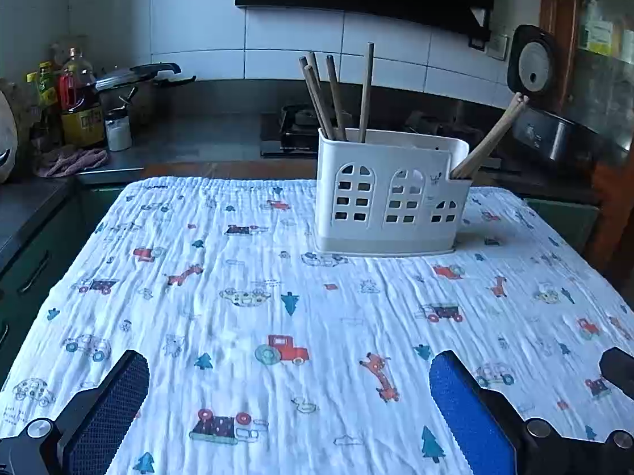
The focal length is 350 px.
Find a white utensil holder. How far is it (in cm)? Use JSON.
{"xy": [388, 194], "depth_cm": 38.2}
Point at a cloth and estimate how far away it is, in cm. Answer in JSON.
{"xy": [63, 161], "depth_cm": 65.9}
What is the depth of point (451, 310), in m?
0.345
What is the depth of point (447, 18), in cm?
91.6
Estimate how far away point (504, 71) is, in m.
1.070
